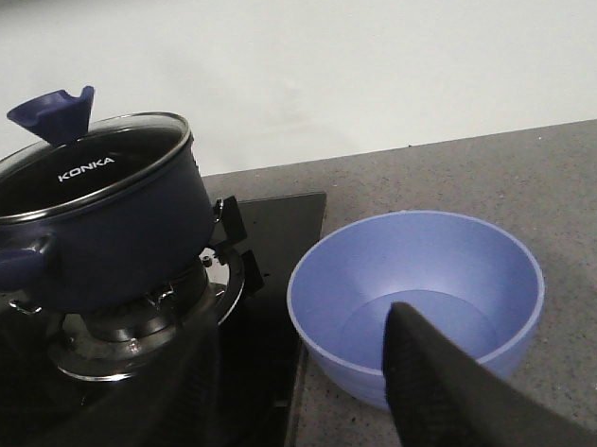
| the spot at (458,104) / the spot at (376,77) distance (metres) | 0.112 |
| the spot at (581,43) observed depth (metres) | 0.537 |
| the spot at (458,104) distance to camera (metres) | 0.586 |
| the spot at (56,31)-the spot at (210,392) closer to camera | spot at (210,392) |
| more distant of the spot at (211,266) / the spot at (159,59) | spot at (159,59) |
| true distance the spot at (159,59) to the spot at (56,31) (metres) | 0.128 |
